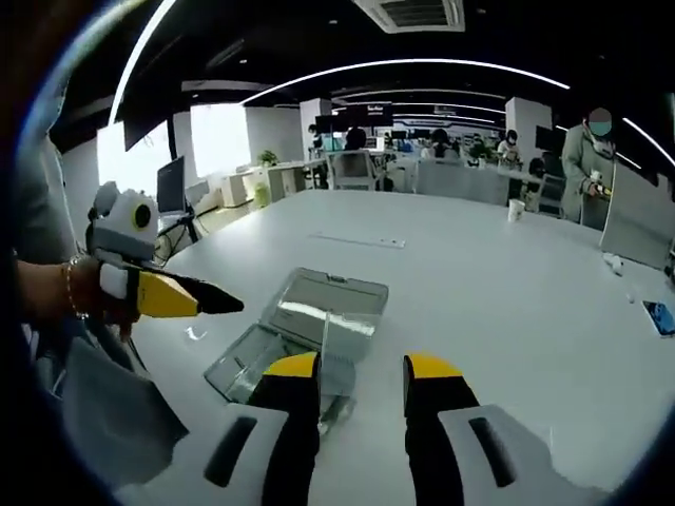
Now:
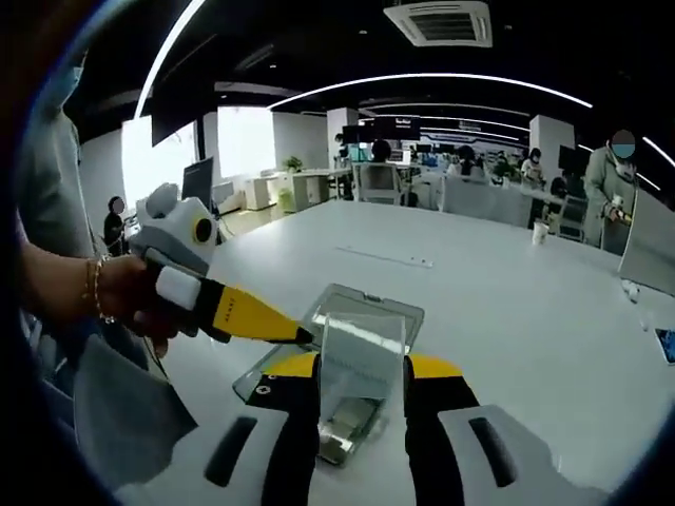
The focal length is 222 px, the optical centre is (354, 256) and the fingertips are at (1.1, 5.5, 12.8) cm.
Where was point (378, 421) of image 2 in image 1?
[347, 403]
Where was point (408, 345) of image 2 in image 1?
[374, 324]
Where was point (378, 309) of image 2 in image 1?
[341, 289]
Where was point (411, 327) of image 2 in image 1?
[376, 305]
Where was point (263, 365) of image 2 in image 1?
[231, 352]
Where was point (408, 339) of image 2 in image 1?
[374, 319]
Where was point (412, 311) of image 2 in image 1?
[376, 289]
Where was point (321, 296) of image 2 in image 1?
[286, 281]
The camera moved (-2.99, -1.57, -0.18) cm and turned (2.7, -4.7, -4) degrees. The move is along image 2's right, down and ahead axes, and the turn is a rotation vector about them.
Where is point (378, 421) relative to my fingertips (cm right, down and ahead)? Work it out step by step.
Match in image 1: (347, 403)
Lens distortion: too large to triangulate
Depth ≈ 21.6 cm
Right of the camera ≈ 2.9 cm
Down from the camera ≈ 20.2 cm
Offset = (right, down, depth) - fingertips = (2.9, 20.2, 21.6) - (1.1, 5.5, 12.8) = (1.8, 14.7, 8.8) cm
Between the fingers? no
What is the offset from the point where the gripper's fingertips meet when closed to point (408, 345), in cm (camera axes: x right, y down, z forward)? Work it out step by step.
Match in image 1: (374, 324)
Lens distortion: too large to triangulate
Depth ≈ 27.0 cm
Right of the camera ≈ 7.2 cm
Down from the camera ≈ 11.7 cm
Offset = (right, down, depth) - fingertips = (7.2, 11.7, 27.0) - (1.1, 5.5, 12.8) = (6.1, 6.2, 14.2) cm
Between the fingers? no
